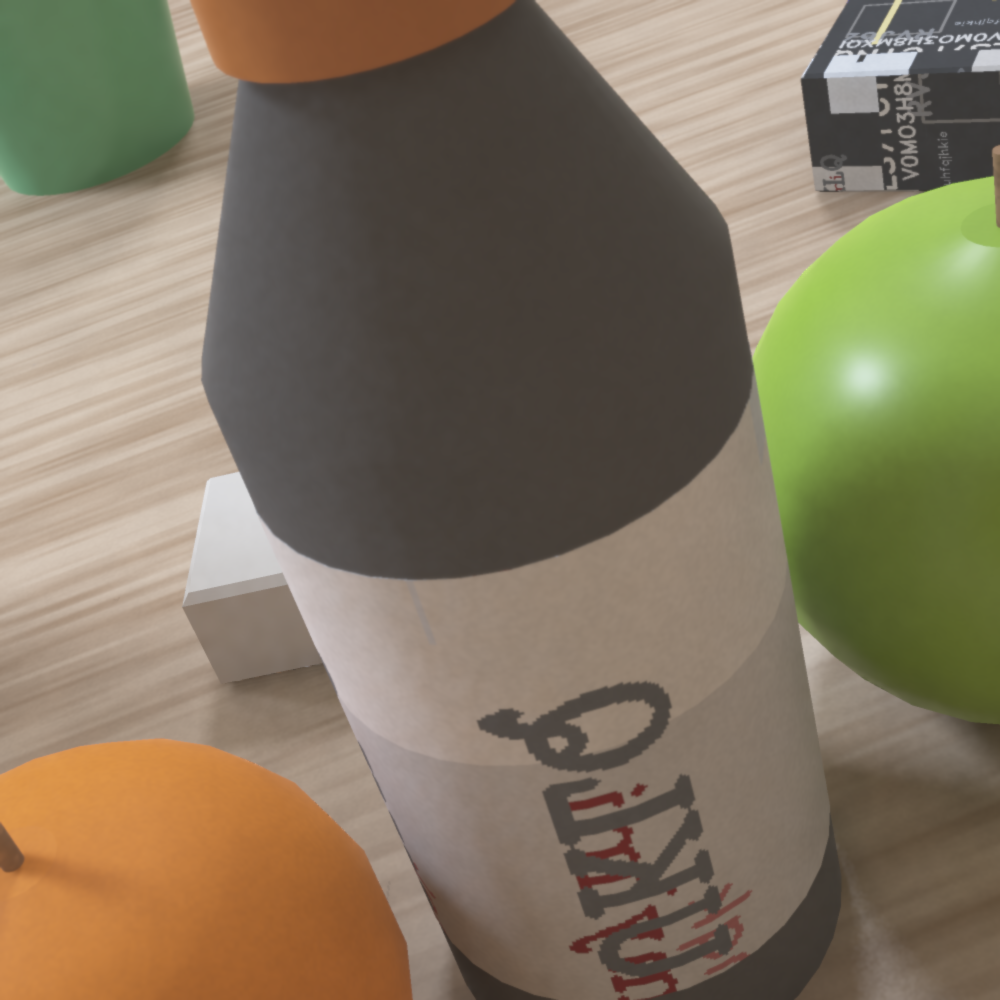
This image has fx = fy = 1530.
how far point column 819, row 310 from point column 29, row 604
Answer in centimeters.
17.5 cm
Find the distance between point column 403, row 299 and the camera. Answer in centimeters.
12.9 cm
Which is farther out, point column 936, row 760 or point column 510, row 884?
point column 936, row 760
